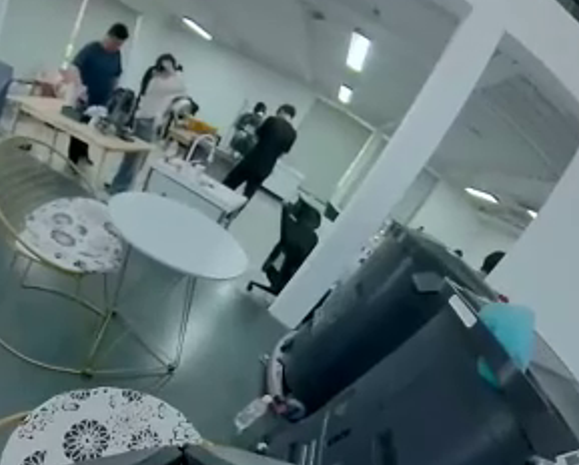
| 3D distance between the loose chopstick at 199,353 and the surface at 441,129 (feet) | Loose chopstick not found. |
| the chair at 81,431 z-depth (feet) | 1.2 |
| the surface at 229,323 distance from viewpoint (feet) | 5.6 |
